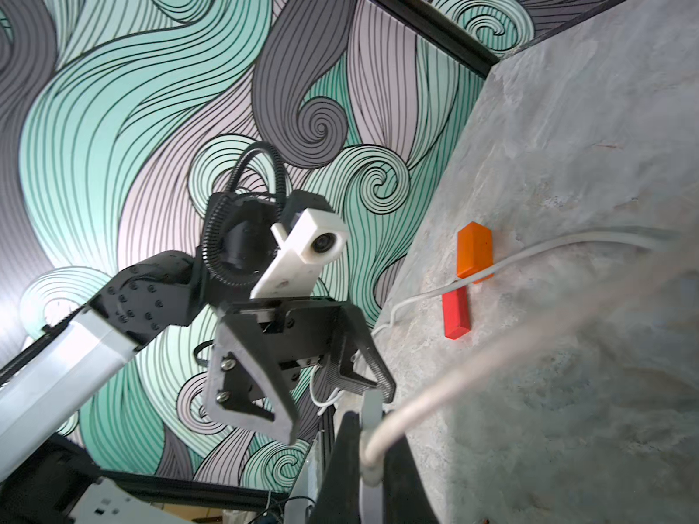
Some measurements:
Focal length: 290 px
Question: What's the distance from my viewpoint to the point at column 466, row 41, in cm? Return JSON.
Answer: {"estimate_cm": 48.6}

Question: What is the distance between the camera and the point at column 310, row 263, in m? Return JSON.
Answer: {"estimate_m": 0.219}

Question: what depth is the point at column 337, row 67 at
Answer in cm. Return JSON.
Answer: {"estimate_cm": 52.8}

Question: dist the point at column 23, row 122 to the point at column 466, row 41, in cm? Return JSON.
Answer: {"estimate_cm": 73.2}

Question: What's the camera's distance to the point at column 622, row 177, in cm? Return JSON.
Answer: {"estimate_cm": 20.6}

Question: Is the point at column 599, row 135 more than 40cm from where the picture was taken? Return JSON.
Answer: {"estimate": false}

